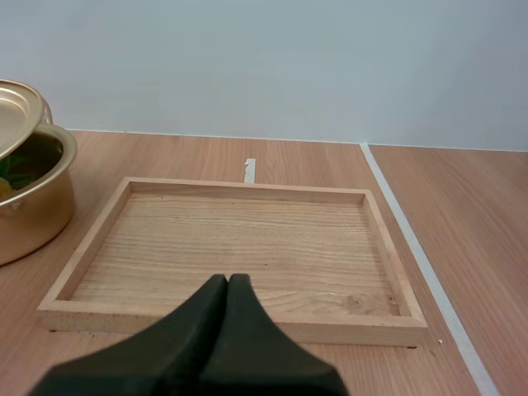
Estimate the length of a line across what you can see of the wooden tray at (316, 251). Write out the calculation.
Real span: about 26.0 cm
Opposite edges: (75, 252), (402, 269)
Span in the image = sqrt((402 - 75)^2 + (269 - 252)^2) = 327 px
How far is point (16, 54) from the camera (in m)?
0.396
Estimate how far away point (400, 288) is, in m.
0.242
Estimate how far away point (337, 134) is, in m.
0.464
